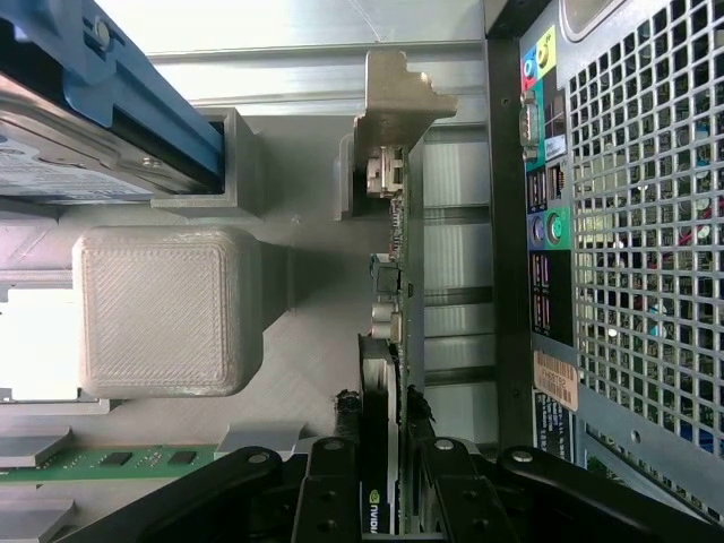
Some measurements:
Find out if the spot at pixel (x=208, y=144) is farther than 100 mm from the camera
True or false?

True.

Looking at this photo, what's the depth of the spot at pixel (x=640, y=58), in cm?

Roughly 12.3 cm from the viewpoint.

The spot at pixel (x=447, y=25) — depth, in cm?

It's about 21.3 cm away.

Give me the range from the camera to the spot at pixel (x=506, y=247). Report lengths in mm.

Around 202 mm.

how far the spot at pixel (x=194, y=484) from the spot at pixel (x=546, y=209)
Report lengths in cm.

About 16.0 cm apart.

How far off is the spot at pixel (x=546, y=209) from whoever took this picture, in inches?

Approximately 7.2 in.

